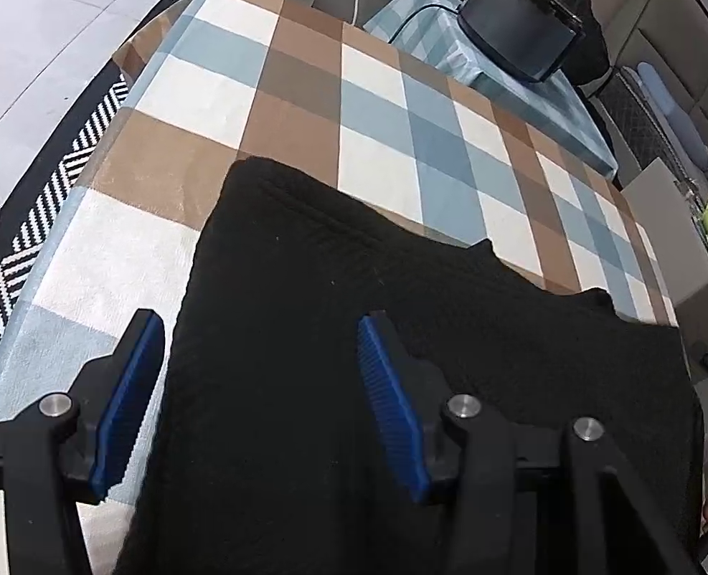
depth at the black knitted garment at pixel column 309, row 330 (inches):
8.1
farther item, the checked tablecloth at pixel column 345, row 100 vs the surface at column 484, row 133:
surface at column 484, row 133
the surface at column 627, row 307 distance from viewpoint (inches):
18.9
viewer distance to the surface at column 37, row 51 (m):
0.824
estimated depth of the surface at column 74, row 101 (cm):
83.2
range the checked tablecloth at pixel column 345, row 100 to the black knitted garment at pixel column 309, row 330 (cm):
23.6
